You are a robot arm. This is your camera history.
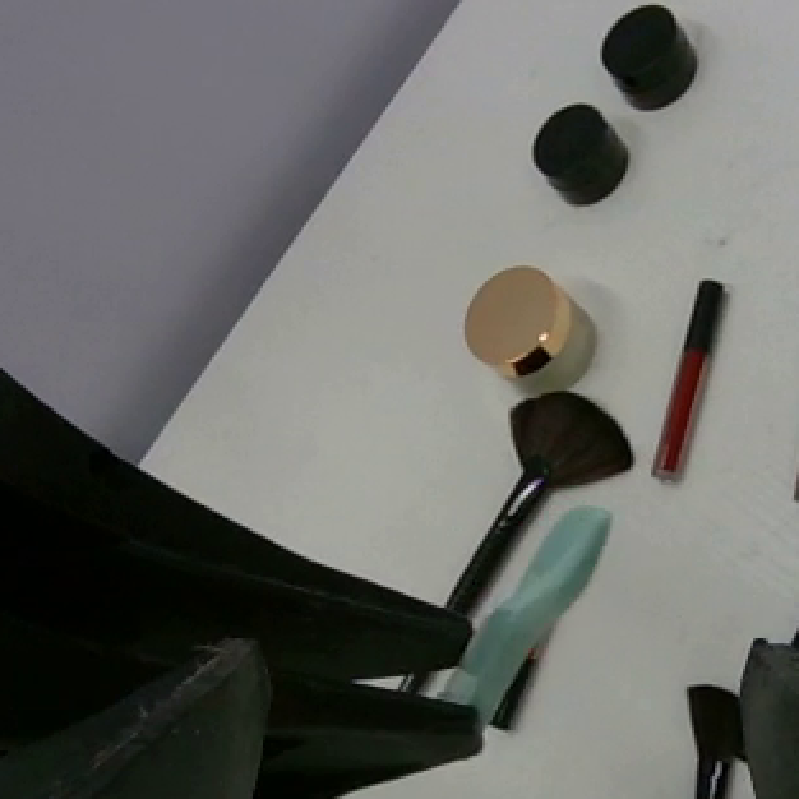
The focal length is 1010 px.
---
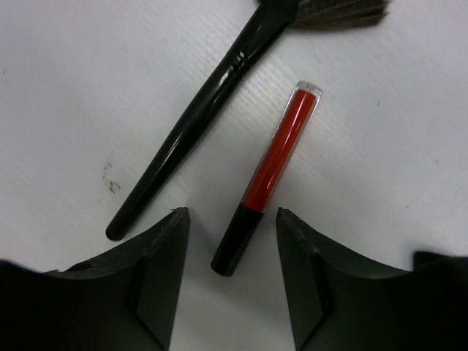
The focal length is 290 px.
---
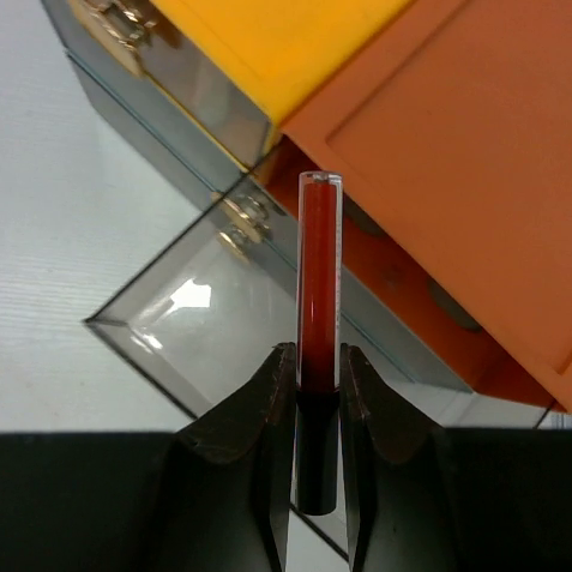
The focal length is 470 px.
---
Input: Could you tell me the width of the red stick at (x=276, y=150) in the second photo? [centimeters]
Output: The width across the red stick at (x=276, y=150) in the second photo works out to 1.2 centimetres.
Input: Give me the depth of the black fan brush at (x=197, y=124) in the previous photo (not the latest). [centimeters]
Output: Relative to the camera, the black fan brush at (x=197, y=124) in the previous photo (not the latest) sits at a depth of 14.0 centimetres.
